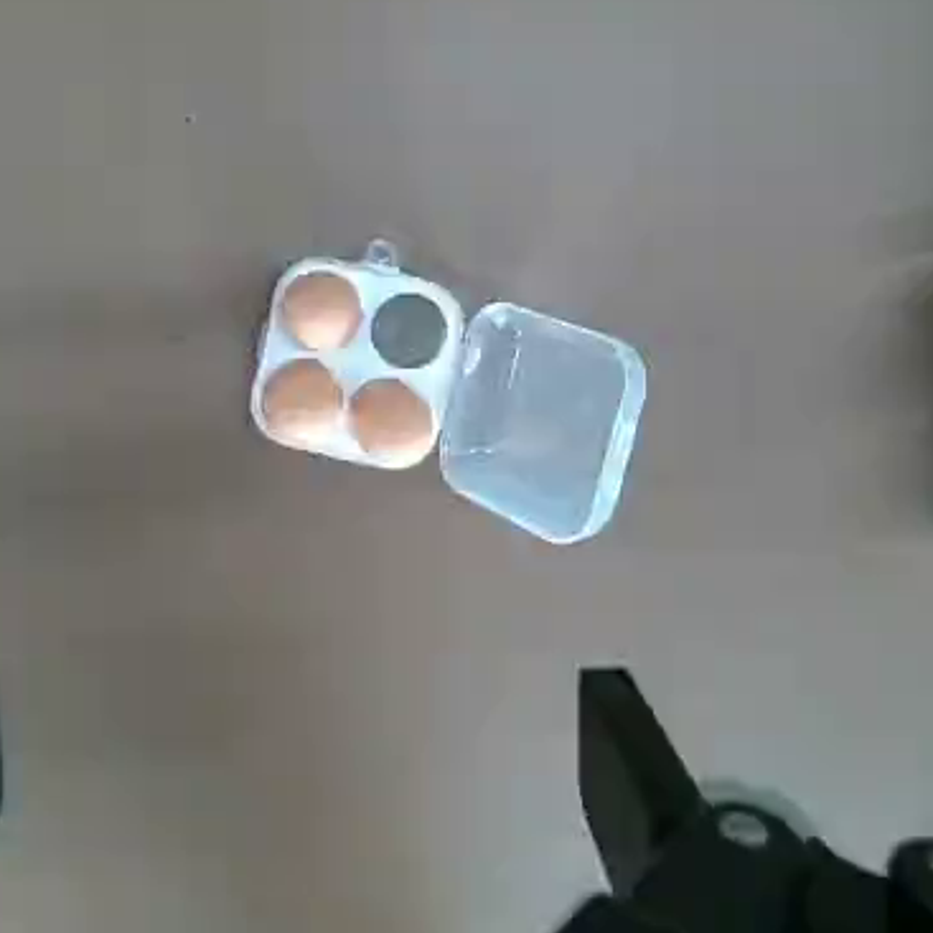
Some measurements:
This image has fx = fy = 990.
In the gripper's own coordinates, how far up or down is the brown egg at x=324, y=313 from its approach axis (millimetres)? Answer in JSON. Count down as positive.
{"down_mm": -24}
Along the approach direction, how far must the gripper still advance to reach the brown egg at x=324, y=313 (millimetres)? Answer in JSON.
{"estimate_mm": 349}
